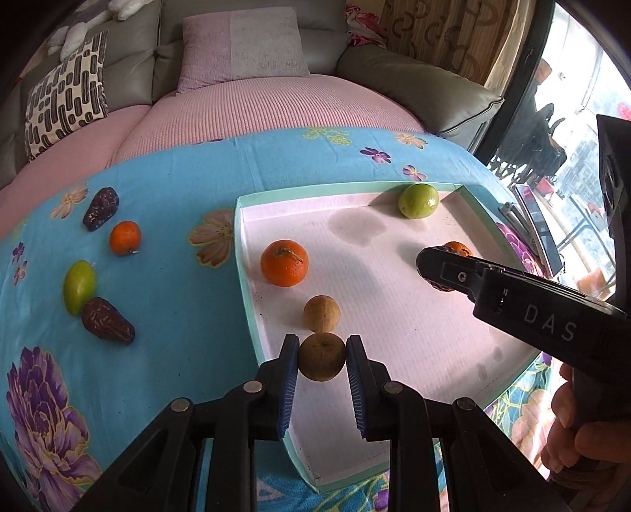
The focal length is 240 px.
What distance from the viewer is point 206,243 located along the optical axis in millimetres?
205

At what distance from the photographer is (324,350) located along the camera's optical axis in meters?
0.11

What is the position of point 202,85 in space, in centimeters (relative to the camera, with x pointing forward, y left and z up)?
(45.8, 32.8, 54.2)

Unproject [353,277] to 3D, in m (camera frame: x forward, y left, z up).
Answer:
(0.203, -0.029, 0.000)

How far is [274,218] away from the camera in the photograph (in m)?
0.23

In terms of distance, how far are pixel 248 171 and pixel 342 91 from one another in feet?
1.47

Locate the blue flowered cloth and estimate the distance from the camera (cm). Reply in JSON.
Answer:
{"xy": [166, 189], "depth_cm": 23.5}

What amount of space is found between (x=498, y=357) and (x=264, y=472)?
0.736 feet

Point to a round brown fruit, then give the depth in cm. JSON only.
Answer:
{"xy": [322, 361], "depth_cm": 11.0}

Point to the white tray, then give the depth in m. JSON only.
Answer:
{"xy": [355, 185], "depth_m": 0.231}

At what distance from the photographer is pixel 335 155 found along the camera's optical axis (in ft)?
1.01

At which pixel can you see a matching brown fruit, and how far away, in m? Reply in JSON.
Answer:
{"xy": [322, 313], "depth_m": 0.157}

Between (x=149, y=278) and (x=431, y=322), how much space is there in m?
0.25

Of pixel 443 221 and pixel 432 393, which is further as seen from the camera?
pixel 443 221

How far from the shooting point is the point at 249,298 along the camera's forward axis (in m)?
0.16

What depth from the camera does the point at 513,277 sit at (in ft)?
0.20

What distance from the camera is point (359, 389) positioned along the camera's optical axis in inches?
3.27

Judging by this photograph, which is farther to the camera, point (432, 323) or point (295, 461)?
point (432, 323)

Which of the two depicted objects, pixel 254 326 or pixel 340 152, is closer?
pixel 254 326

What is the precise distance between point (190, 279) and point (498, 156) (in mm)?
1449

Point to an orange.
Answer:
(458, 248)

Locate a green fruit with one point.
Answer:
[80, 286]

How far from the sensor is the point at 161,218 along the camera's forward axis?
8.39 inches
